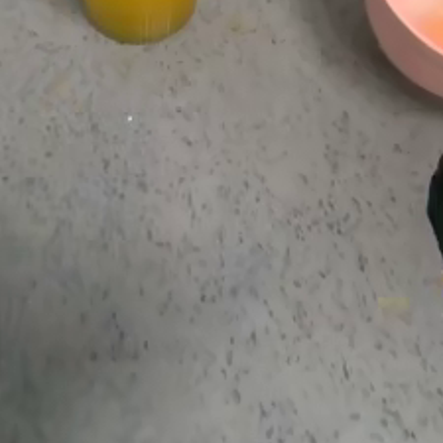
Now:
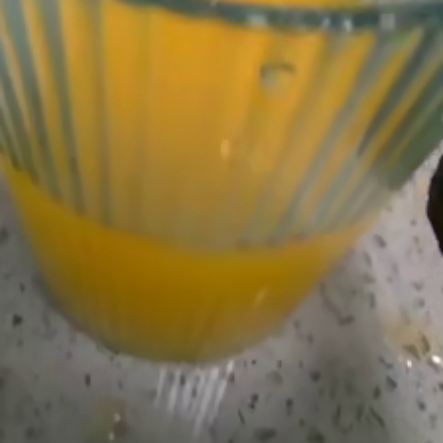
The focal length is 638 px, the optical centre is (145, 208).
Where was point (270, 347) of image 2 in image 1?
[179, 34]
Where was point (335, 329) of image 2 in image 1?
[206, 27]
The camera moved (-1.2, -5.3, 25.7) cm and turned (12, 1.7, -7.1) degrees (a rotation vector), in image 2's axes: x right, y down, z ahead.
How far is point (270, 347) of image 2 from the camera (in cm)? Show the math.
Same point in image 1: (179, 34)
Lens distortion: small
Corrected for the turn = (179, 34) rotated by (-12, -1.7, 7.1) degrees = (172, 176)
Shift in y = 176 − 347 = -171 px
Pixels from centre = 176 − 208 = -32 px
Depth = (focal length × move down − pixels from centre × move ahead) ÷ shift = (638 × (-5.3) − (-32) × 25.7) ÷ (-171) = (-3381.4 − (-822.4)) ÷ (-171) = -2559 ÷ (-171) = 15.0 cm
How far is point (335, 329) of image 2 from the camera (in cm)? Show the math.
Same point in image 1: (206, 27)
Lens distortion: small
Corrected for the turn = (206, 27) rotated by (-12, -1.7, 7.1) degrees = (198, 172)
Shift in y = 172 − 329 = -157 px
Pixels from centre = 172 − 208 = -36 px
Depth = (focal length × move down − pixels from centre × move ahead) ÷ shift = (638 × (-5.3) − (-36) × 25.7) ÷ (-157) = (-3381.4 − (-925.2)) ÷ (-157) = -2456.2 ÷ (-157) = 15.6 cm
